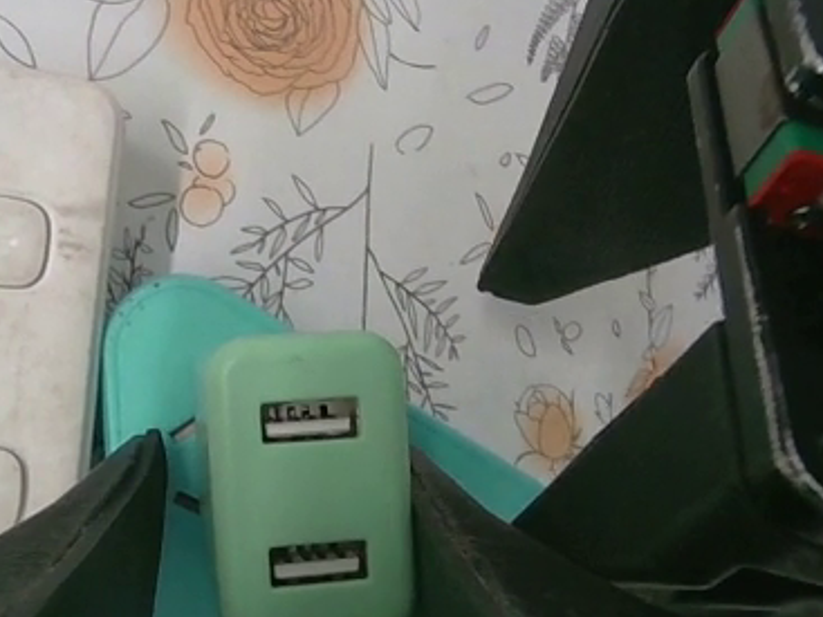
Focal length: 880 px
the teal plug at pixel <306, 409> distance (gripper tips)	4.0 centimeters
